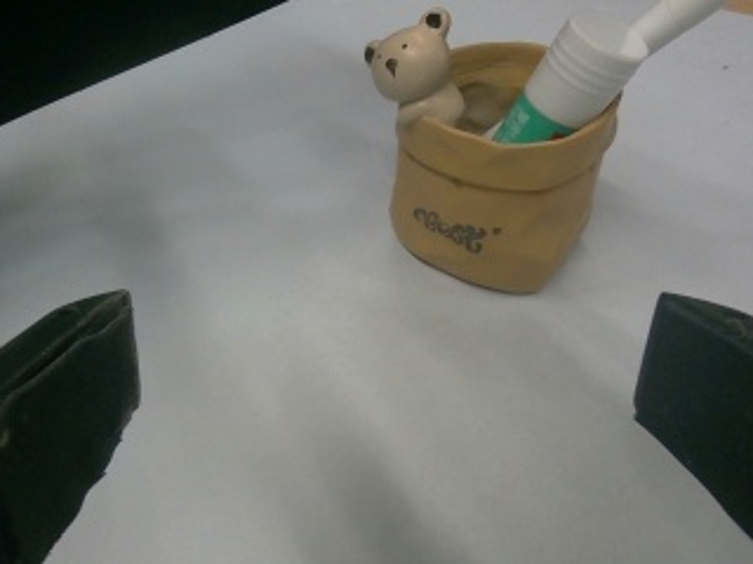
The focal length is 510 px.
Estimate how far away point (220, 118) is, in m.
0.367
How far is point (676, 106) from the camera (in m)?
0.277
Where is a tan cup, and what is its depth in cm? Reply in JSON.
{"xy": [490, 198], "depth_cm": 18.1}
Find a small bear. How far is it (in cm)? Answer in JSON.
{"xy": [408, 59], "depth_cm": 16.8}
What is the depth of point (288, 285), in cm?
24.7
